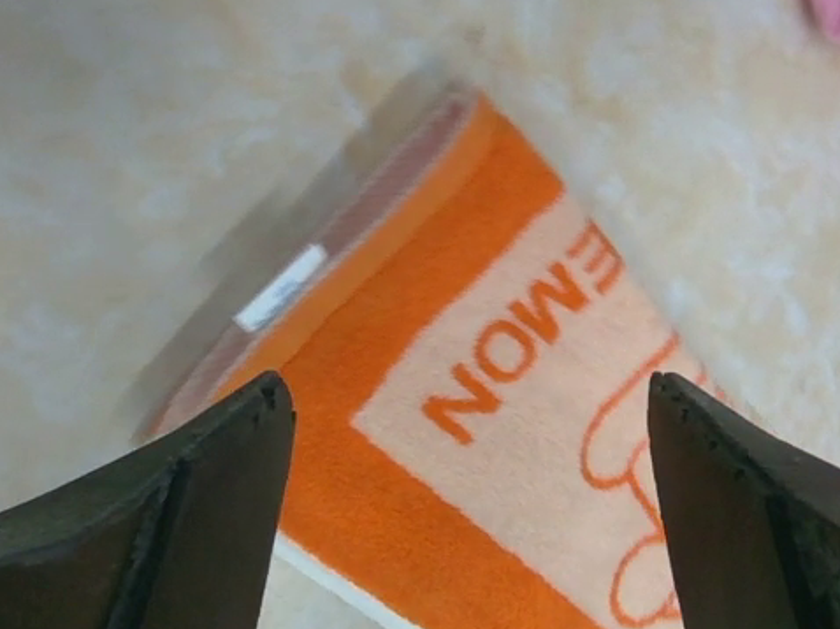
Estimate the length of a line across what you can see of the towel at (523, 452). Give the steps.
Real span ≈ 16.4 cm
Edges: (385, 604), (655, 310)
Span in the image = √((655 - 385)² + (604 - 310)²) = 399 px
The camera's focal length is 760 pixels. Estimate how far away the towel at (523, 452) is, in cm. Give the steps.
Depth = focal length · real span / span in the image = 760 · 16.4 / 399 = 31.2 cm
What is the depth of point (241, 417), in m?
0.117
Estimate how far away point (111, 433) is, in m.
0.246
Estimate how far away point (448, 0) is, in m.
0.279
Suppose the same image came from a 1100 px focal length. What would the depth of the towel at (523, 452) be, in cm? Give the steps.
Depth = focal length · real span / span in the image = 1100 · 16.4 / 399 = 45.2 cm
